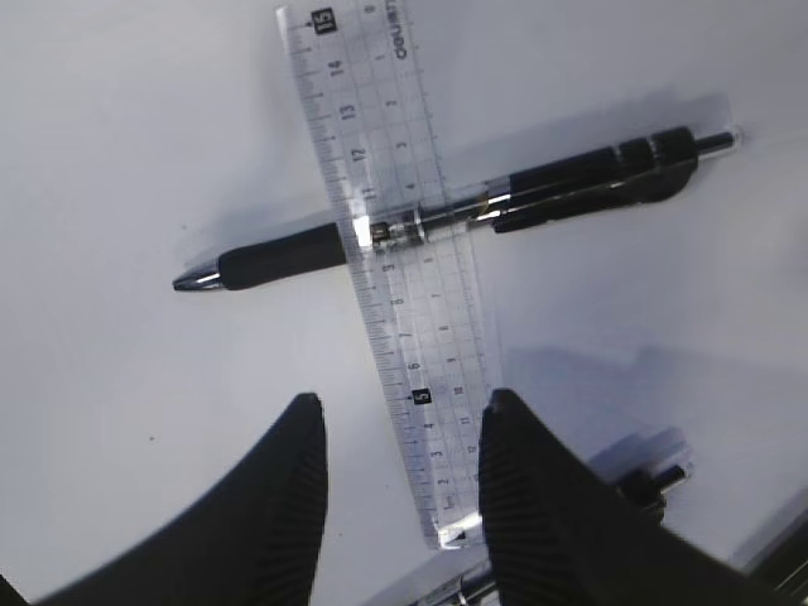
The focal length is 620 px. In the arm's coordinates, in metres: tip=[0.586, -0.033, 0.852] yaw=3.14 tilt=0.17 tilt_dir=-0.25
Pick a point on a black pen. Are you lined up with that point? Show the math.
Black pen: at (442, 222)
Going straight down, the gripper lands at: (426, 307)
Gap right in the image ≈ 0.004 m
Gap up in the image ≈ 0.023 m
Image right, in the arm's axes = (cos(yaw), sin(yaw)) = (cos(3.14), sin(3.14)) = (-1.000, 0.002)
Image up, in the arm's axes = (-sin(yaw), cos(yaw)) = (-0.002, -1.000)
Move = gap right · image right + gap up · image up = 0.004 · (-1.000, 0.002) + 0.023 · (-0.002, -1.000) = (-0.004, -0.023) m
Goal = tip + move = (0.586, -0.033) + (-0.004, -0.023) = (0.582, -0.056) m
Distance to move = √((-0.004)² + (-0.023)²) = 0.023 m
Lined up (within 0.02 m)? 0.023 ≥ 0.02, so no
